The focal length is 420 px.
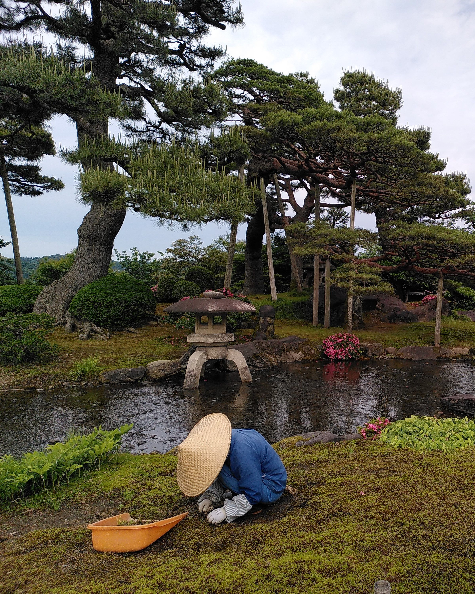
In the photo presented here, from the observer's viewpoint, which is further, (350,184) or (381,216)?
(381,216)

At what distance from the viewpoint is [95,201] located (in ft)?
42.2

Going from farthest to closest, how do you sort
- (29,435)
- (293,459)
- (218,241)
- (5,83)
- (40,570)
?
(218,241) → (5,83) → (29,435) → (293,459) → (40,570)

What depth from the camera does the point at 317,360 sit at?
1331 centimetres

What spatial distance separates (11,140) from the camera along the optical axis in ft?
59.1

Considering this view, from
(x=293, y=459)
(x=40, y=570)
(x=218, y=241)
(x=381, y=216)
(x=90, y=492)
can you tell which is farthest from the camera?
(x=218, y=241)

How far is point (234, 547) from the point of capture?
9.36ft

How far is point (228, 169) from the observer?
1800 centimetres

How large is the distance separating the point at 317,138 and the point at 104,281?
8.93 m

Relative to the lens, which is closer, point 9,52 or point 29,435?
point 29,435

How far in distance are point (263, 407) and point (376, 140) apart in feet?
30.2

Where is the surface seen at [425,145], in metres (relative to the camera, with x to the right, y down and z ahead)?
(7.96, -6.41, 17.64)

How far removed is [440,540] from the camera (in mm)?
2791

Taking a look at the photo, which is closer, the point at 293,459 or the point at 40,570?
the point at 40,570

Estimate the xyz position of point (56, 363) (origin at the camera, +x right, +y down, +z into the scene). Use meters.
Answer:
(-4.69, 1.73, 10.83)

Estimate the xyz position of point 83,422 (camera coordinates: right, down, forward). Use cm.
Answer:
(-271, 221, 734)

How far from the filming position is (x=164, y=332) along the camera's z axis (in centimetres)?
1491

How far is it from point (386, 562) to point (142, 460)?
131 inches

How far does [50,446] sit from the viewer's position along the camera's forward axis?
430 cm

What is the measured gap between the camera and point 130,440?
6574mm

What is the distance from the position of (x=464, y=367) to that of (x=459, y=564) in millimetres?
11096

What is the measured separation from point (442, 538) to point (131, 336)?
1254 centimetres

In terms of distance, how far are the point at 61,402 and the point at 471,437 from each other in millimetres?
7463
